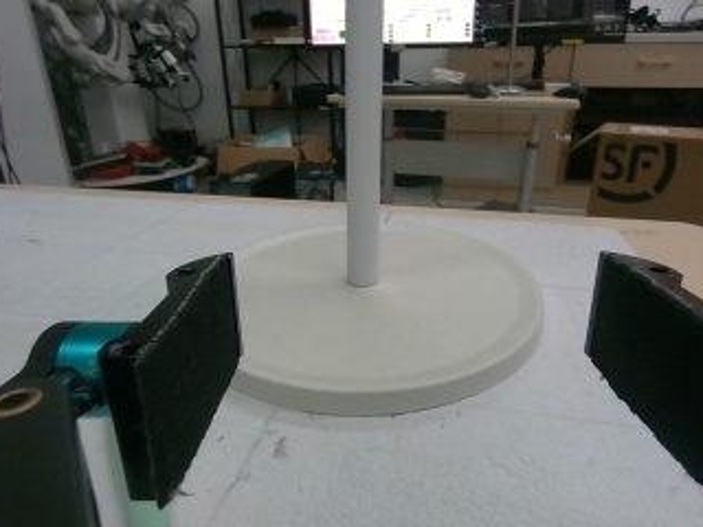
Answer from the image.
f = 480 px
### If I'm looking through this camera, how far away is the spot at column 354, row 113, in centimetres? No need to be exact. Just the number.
25

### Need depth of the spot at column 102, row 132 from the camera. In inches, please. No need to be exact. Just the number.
111

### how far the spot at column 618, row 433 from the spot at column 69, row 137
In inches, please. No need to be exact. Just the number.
121

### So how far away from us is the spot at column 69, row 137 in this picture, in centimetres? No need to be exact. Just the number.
266

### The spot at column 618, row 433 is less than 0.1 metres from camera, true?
no

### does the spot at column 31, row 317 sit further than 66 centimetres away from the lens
no

